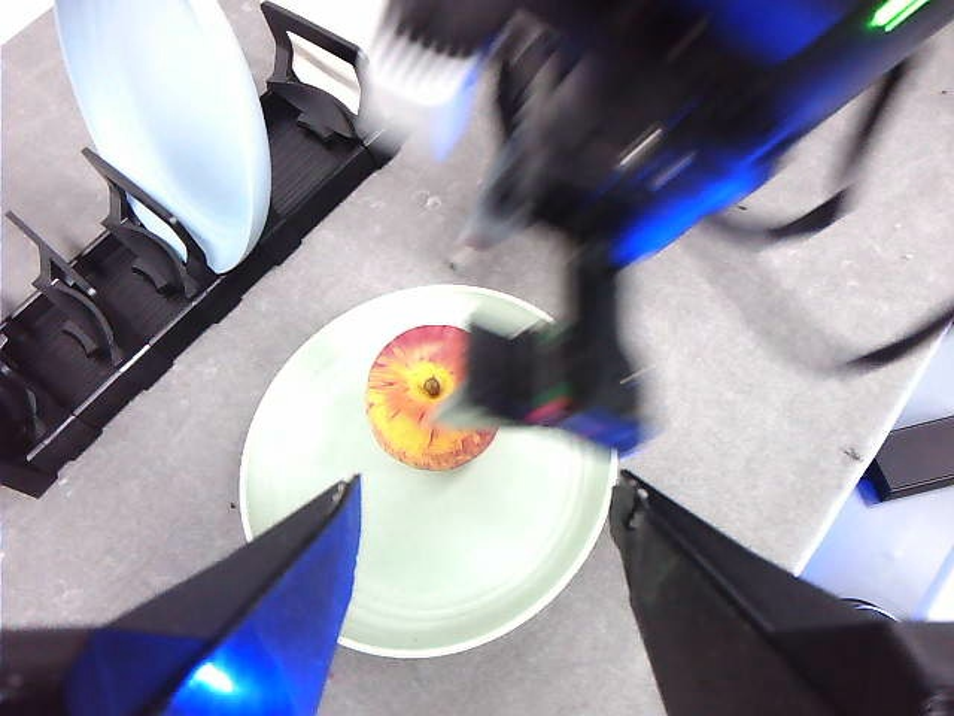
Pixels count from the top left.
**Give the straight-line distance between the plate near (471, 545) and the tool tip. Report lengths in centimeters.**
22 centimeters

